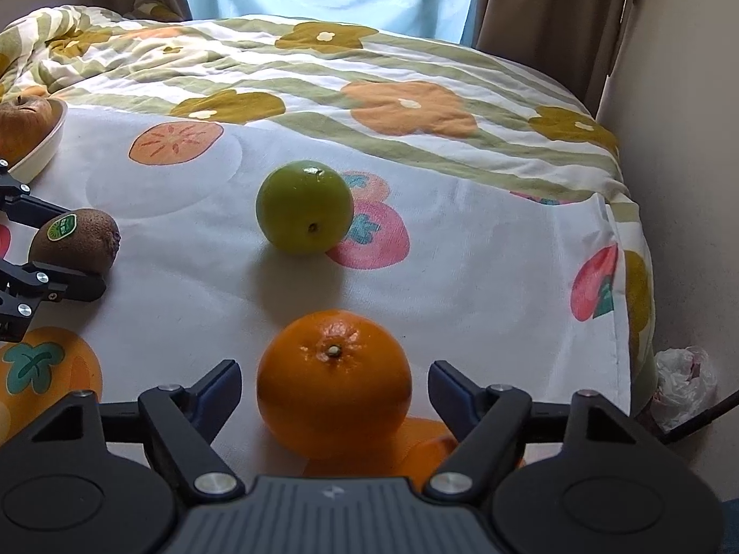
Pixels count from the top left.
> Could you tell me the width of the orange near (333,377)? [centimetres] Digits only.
5.1
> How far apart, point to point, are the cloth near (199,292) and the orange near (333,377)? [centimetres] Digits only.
12.2
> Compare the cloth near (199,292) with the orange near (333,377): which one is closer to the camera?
orange
